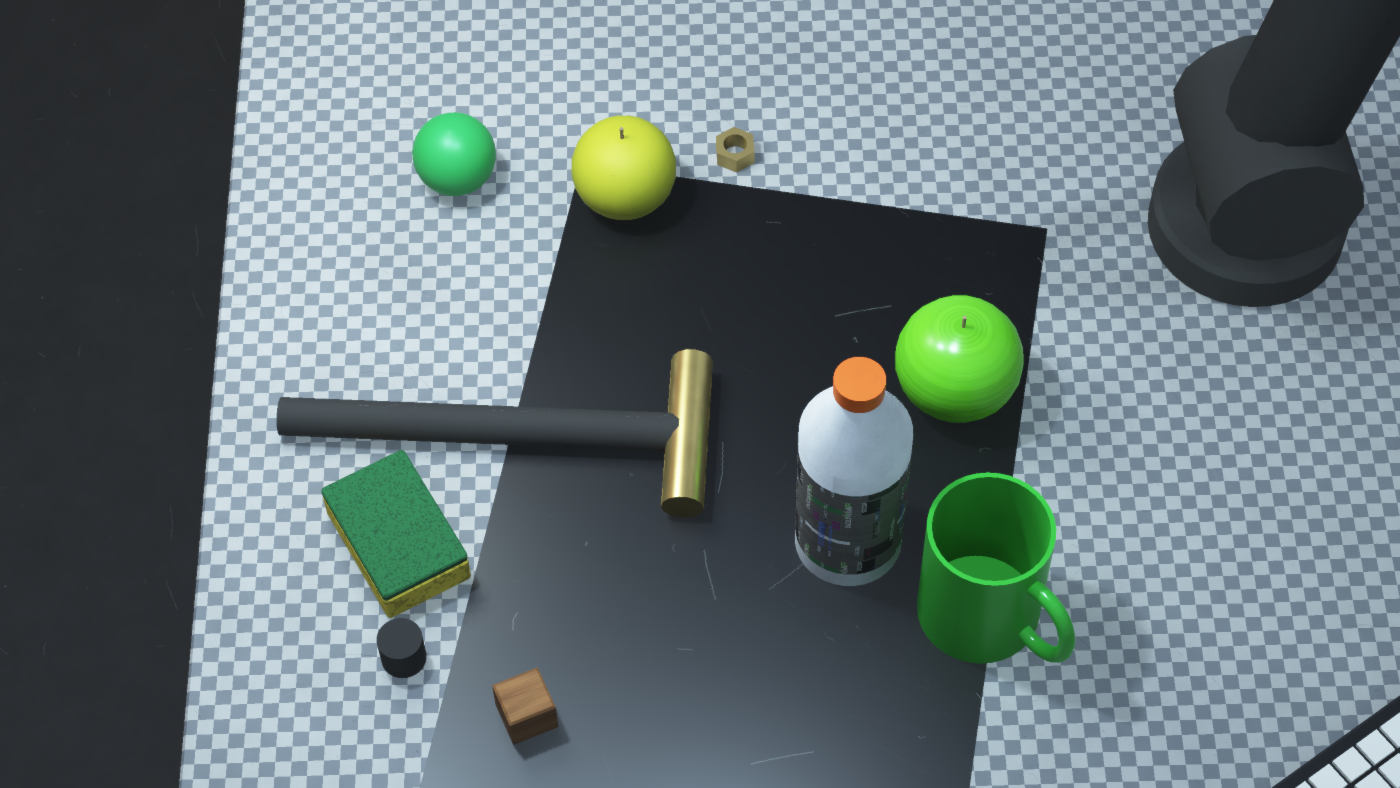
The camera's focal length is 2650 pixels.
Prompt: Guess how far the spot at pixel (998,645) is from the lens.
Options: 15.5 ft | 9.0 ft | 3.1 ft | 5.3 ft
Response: 5.3 ft

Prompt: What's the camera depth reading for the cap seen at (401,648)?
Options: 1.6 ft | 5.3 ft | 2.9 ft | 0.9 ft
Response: 5.3 ft

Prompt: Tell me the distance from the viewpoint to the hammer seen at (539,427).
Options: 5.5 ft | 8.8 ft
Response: 5.5 ft

